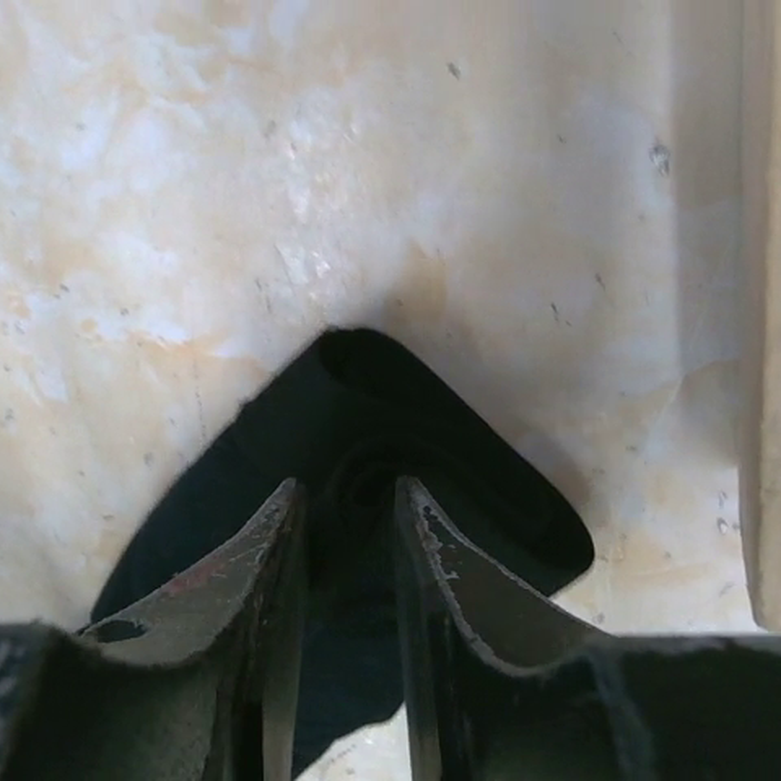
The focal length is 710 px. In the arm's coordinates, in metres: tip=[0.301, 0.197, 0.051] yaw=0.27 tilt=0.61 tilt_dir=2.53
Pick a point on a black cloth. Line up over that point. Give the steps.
Black cloth: pixel (353, 422)
Where the gripper would land: (392, 446)
Offset right in the picture ≈ -0.010 m
Offset up in the picture ≈ 0.005 m
Picture right, in the arm's axes = (cos(yaw), sin(yaw)) = (cos(0.27), sin(0.27)) = (0.964, 0.267)
Picture up, in the arm's axes = (-sin(yaw), cos(yaw)) = (-0.267, 0.964)
Move = offset right * picture right + offset up * picture up = -0.010 * (0.964, 0.267) + 0.005 * (-0.267, 0.964) = (-0.011, 0.002) m
Target = tip + move = (0.301, 0.197) + (-0.011, 0.002) = (0.290, 0.199) m
Length of the move = sqrt((-0.011)^2 + 0.002^2) = 0.011 m
Lined up before the move (within 0.02 m)? 0.011 < 0.02, so yes
